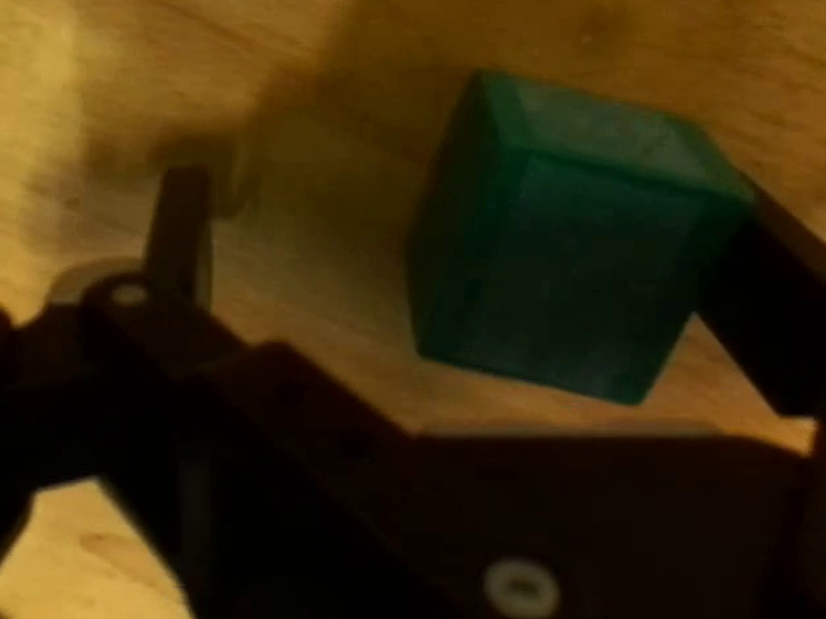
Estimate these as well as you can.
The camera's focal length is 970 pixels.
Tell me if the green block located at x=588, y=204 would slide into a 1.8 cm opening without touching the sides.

No.

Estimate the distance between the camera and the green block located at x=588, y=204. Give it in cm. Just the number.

13.0

